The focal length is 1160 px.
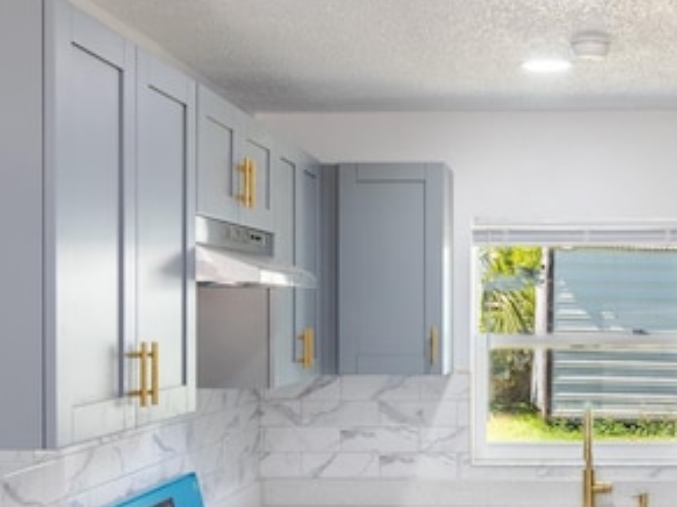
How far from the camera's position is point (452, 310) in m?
4.43

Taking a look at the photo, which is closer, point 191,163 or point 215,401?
point 191,163

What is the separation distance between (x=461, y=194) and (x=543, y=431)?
0.98m

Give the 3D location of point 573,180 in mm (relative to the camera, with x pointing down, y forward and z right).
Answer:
(-284, 4407, 899)

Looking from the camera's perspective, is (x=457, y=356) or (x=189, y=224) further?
(x=457, y=356)

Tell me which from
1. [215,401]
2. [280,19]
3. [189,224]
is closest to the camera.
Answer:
[189,224]

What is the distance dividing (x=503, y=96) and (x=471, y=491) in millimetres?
1499

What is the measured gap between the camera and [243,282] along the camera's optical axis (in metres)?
2.88

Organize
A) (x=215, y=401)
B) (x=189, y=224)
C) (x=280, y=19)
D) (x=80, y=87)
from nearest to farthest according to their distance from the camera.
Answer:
(x=80, y=87)
(x=189, y=224)
(x=280, y=19)
(x=215, y=401)

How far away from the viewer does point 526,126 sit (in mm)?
4443

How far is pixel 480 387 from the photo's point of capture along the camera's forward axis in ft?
14.8

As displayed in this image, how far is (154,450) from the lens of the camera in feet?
11.4

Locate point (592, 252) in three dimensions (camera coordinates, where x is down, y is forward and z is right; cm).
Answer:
(-1, 445, 99)

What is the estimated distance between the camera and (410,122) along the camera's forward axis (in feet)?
14.9

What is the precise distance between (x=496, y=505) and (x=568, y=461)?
1.09 feet

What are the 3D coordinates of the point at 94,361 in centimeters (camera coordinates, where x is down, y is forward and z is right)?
(20, 219, -44)

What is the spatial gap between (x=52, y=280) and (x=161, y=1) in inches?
49.1

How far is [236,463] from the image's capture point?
13.9 feet

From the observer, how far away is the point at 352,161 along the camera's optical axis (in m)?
4.52

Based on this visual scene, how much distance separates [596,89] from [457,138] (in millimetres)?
678

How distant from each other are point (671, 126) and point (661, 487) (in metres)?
1.38

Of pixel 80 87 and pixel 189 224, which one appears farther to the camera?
pixel 189 224

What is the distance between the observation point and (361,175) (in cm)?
425
